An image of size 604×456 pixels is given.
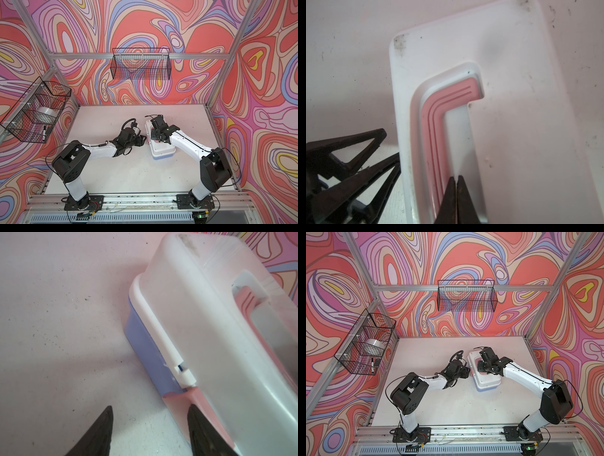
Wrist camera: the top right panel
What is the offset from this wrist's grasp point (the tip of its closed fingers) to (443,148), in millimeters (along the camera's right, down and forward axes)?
(-8, -23, 8)

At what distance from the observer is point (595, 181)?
184mm

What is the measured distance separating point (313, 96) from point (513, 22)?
42.6 centimetres

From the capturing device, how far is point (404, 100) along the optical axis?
0.349 ft

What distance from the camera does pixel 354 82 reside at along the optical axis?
0.275m

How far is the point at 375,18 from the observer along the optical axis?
0.934 feet

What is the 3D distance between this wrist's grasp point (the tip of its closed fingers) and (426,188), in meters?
0.022

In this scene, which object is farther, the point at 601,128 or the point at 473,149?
the point at 601,128

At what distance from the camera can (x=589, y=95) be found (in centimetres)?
19.7

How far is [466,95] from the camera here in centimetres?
10.5

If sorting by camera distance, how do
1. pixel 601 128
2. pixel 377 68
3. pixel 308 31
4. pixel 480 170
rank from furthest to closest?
pixel 308 31 → pixel 377 68 → pixel 601 128 → pixel 480 170

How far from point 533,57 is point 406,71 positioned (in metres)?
0.100

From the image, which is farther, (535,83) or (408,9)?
(408,9)

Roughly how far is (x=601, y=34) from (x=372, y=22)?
0.439 m

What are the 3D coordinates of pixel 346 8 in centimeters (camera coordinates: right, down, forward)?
(-26.4, -23.6, 30.3)

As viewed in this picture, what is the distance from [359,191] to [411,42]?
13.0cm

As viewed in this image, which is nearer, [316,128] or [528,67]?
[528,67]

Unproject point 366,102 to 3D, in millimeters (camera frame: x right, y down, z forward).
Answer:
(-186, -19, 264)

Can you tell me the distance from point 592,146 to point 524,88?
0.197m

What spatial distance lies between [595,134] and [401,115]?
272 millimetres

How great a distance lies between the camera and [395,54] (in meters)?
0.113

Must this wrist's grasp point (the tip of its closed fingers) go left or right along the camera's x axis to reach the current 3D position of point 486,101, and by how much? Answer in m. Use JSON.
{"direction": "right", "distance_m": 0.025}

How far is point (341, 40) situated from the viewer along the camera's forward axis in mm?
295

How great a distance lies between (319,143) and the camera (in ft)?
0.461

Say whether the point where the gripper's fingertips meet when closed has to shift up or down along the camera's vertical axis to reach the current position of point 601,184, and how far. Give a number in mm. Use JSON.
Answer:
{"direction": "down", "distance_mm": 47}

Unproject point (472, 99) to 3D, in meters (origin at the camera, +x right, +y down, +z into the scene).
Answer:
(0.014, -0.009, 0.102)

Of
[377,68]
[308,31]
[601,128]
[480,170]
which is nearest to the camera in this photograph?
[480,170]
